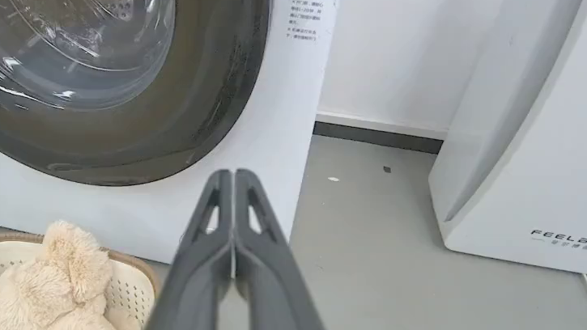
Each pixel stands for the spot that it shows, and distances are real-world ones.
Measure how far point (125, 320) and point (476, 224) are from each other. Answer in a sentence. The straight-line distance between point (125, 320) and point (476, 224) is 603 millimetres.
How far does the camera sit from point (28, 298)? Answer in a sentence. Point (28, 298) is at a depth of 431 millimetres.
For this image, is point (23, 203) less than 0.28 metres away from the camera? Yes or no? no
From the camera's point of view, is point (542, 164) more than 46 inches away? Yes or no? no
